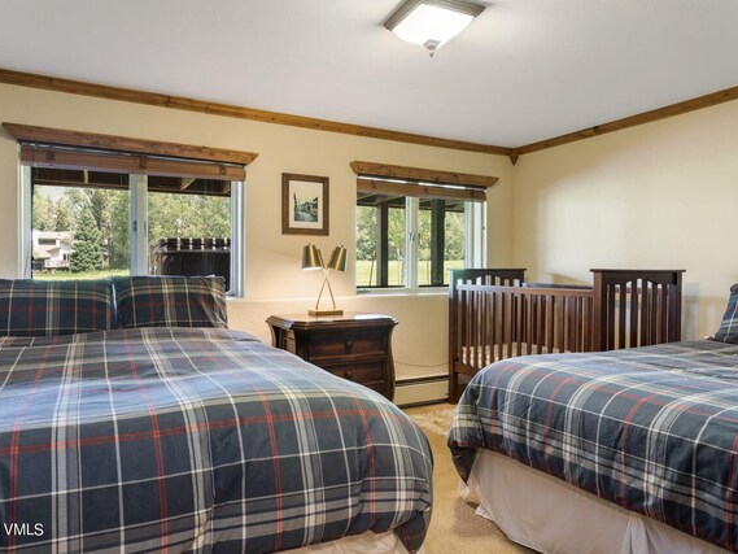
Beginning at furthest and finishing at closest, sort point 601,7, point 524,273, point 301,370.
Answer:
point 524,273 → point 601,7 → point 301,370

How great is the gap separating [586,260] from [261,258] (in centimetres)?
245

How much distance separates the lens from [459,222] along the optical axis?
4.51 meters

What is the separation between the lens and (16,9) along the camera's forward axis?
2107mm

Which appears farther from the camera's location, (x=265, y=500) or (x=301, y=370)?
(x=301, y=370)

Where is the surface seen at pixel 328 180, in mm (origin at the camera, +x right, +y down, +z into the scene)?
(-291, -693, 3720)

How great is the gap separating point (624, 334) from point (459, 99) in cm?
170

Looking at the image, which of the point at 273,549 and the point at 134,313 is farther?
the point at 134,313

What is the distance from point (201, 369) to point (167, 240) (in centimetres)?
191

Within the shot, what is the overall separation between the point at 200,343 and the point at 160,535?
1.14 m

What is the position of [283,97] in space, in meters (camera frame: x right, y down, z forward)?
(-0.53, -1.11, 3.19)

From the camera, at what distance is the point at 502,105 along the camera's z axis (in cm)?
334

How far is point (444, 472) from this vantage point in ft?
8.75

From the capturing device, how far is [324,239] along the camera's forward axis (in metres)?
3.72

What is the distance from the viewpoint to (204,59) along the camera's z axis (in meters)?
2.60

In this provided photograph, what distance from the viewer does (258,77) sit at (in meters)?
2.85

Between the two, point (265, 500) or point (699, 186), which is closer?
point (265, 500)

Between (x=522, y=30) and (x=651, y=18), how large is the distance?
53 cm

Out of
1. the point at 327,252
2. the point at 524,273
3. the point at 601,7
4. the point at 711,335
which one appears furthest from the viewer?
the point at 524,273

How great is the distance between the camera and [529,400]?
1867 mm

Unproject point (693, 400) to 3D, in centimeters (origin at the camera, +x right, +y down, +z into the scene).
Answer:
(94, 36, 150)

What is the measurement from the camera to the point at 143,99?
3.10 m

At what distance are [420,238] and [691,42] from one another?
2298 mm
